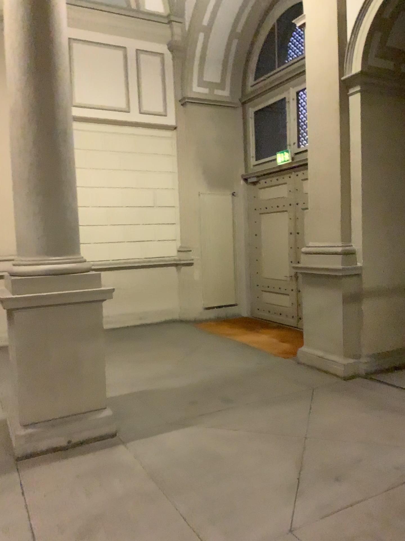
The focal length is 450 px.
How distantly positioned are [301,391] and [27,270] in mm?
3055

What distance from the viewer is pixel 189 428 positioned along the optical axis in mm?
3982

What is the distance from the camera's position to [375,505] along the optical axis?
282 cm

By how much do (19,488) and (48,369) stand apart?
2.95ft

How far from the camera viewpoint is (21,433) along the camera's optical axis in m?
3.64

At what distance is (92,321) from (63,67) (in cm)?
220

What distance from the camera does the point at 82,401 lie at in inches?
152

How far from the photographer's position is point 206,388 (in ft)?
16.3

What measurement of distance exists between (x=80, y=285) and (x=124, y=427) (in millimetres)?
1349

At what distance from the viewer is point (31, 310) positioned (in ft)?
11.9

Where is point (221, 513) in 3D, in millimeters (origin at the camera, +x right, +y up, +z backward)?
(124, -1548, -2801)

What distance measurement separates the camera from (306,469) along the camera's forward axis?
10.7ft

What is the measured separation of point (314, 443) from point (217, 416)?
97 centimetres

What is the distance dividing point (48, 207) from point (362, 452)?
320cm

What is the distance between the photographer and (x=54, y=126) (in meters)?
3.80

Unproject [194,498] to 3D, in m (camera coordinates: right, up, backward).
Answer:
(-0.05, -1.54, -2.96)

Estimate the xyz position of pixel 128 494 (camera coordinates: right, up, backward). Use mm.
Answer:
(-492, -1548, -3033)

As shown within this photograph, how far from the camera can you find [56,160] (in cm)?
380
